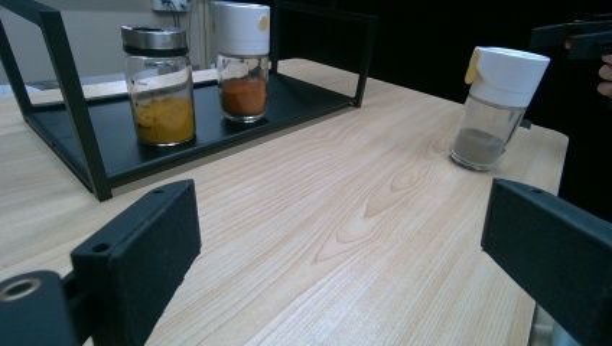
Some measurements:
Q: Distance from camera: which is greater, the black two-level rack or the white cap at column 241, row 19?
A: The white cap sits farther back.
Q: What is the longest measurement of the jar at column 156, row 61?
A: About 113 mm.
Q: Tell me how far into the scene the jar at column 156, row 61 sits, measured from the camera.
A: Roughly 291 mm.
